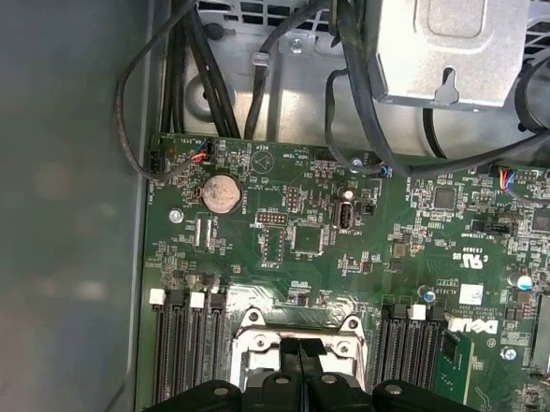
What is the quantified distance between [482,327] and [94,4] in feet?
0.804

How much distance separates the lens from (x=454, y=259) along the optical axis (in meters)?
0.208

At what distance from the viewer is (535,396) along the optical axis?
0.214 meters

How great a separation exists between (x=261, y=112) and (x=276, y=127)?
0.040 ft

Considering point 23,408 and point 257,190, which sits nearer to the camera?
point 23,408

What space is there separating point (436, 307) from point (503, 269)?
54mm

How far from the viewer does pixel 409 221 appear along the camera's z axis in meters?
0.206

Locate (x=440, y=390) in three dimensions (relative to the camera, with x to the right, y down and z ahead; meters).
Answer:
(0.091, 0.102, 0.199)

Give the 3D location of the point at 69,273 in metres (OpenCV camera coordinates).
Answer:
(-0.072, 0.024, 0.129)

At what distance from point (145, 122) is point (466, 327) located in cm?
21.2

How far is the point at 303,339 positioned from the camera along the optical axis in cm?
14.7

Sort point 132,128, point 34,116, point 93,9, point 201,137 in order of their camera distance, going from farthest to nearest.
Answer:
point 201,137, point 132,128, point 93,9, point 34,116

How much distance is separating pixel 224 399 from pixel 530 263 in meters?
0.195

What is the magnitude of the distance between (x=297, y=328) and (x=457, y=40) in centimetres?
15.7

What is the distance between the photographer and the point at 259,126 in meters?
0.216

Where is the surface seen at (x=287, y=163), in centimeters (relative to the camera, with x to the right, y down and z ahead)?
(0.7, -2.3, 20.3)

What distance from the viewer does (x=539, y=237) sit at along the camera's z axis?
20.9cm

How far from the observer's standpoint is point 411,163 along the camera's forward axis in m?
0.203

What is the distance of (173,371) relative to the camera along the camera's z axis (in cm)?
20.5

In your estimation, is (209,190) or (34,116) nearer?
(34,116)

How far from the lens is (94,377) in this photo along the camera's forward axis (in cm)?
15.7

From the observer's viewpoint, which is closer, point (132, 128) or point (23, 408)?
point (23, 408)

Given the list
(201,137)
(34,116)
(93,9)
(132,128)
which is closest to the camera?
(34,116)
